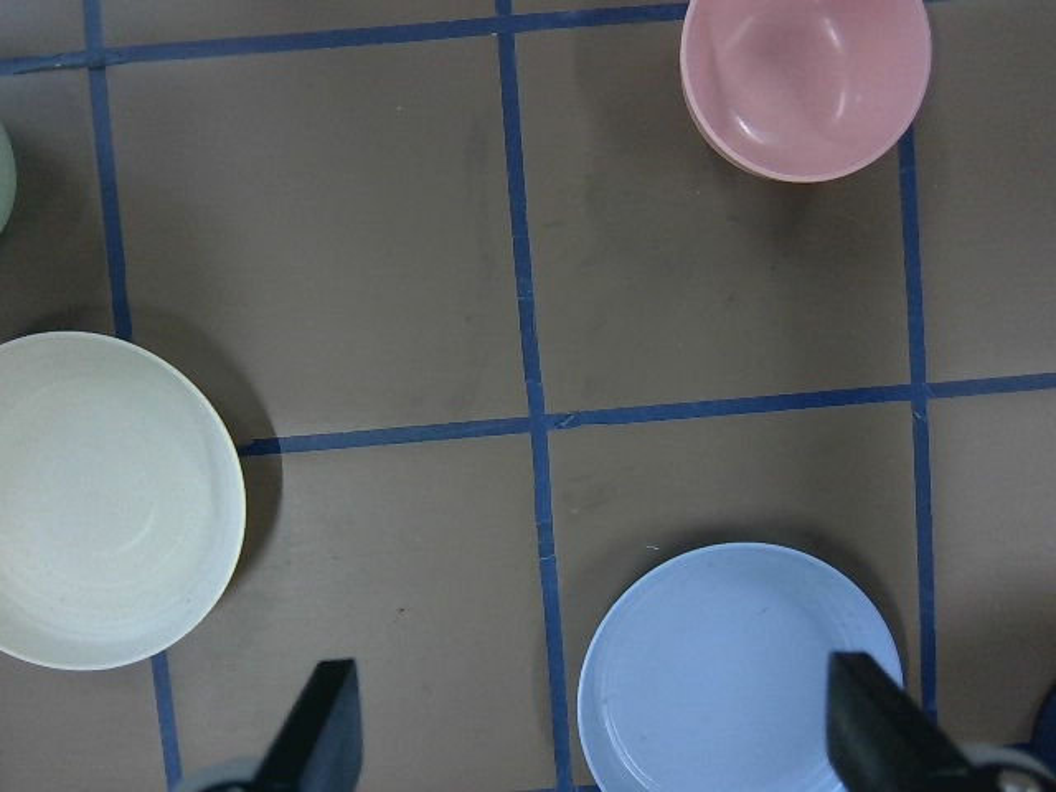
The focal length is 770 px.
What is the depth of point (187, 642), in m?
0.477
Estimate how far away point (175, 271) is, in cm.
46.1
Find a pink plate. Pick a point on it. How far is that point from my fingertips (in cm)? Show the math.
Where the fingertips would meet: at (587, 672), depth ≈ 16.0 cm
Pink plate: at (804, 89), depth ≈ 45.5 cm
Ahead = object depth − fingertip depth = 45.5 − 16.0 = 29.5 cm
Right of the fingertips ≈ 15.0 cm
Down from the fingertips ≈ -23.9 cm
Straight-line distance = √(ahead² + right² + down²) = √(29.5² + 15.0² + (-23.9)²) = 40.8 cm
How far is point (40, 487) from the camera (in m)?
0.462
